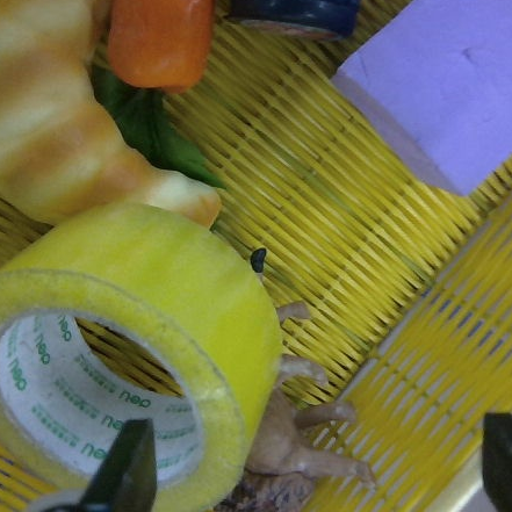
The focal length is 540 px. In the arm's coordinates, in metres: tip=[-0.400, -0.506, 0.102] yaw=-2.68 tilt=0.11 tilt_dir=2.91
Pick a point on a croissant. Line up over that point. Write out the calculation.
Croissant: at (57, 158)
Where the gripper would land: (284, 325)
Error right in the picture ≈ -0.084 m
Error up in the picture ≈ 0.080 m
Picture right, in the arm's axes = (cos(yaw), sin(yaw)) = (cos(-2.68), sin(-2.68)) = (-0.895, -0.445)
Picture up, in the arm's axes = (-sin(yaw), cos(yaw)) = (0.445, -0.895)
Move = error right × picture right + error up × picture up = -0.084 × (-0.895, -0.445) + 0.080 × (0.445, -0.895) = (0.111, -0.034) m
Goal = tip + move = (-0.400, -0.506) + (0.111, -0.034) = (-0.289, -0.540) m
Distance to move = √(0.111² + (-0.034)²) = 0.116 m
Already lined up (within 0.02 m)? 0.116 ≥ 0.02, so no
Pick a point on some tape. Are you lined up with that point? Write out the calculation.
Tape: at (135, 268)
Where the gripper would land: (284, 325)
Error right in the picture ≈ -0.054 m
Error up in the picture ≈ 0.047 m
Picture right, in the arm's axes = (cos(yaw), sin(yaw)) = (cos(-2.68), sin(-2.68)) = (-0.895, -0.445)
Picture up, in the arm's axes = (-sin(yaw), cos(yaw)) = (0.445, -0.895)
Move = error right × picture right + error up × picture up = -0.054 × (-0.895, -0.445) + 0.047 × (0.445, -0.895) = (0.069, -0.018) m
Goal = tip + move = (-0.400, -0.506) + (0.069, -0.018) = (-0.331, -0.524) m
Distance to move = √(0.069² + (-0.018)²) = 0.071 m
Lined up (within 0.02 m)? 0.071 ≥ 0.02, so no
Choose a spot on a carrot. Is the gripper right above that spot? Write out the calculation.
Carrot: at (160, 33)
Where the gripper would land: (284, 325)
Error right in the picture ≈ -0.047 m
Error up in the picture ≈ 0.124 m
Picture right, in the arm's axes = (cos(yaw), sin(yaw)) = (cos(-2.68), sin(-2.68)) = (-0.895, -0.445)
Picture up, in the arm's axes = (-sin(yaw), cos(yaw)) = (0.445, -0.895)
Move = error right × picture right + error up × picture up = -0.047 × (-0.895, -0.445) + 0.124 × (0.445, -0.895) = (0.097, -0.090) m
Goal = tip + move = (-0.400, -0.506) + (0.097, -0.090) = (-0.303, -0.596) m
Distance to move = √(0.097² + (-0.090)²) = 0.132 m
Lined up (within 0.02 m)? 0.132 ≥ 0.02, so no
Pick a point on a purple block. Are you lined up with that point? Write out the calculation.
Purple block: at (470, 70)
Where the gripper would land: (284, 325)
Error right in the picture ≈ 0.057 m
Error up in the picture ≈ 0.108 m
Picture right, in the arm's axes = (cos(yaw), sin(yaw)) = (cos(-2.68), sin(-2.68)) = (-0.895, -0.445)
Picture up, in the arm's axes = (-sin(yaw), cos(yaw)) = (0.445, -0.895)
Move = error right × picture right + error up × picture up = 0.057 × (-0.895, -0.445) + 0.108 × (0.445, -0.895) = (-0.003, -0.122) m
Goal = tip + move = (-0.400, -0.506) + (-0.003, -0.122) = (-0.403, -0.628) m
Distance to move = √((-0.003)² + (-0.122)²) = 0.122 m
Lined up (within 0.02 m)? 0.122 ≥ 0.02, so no
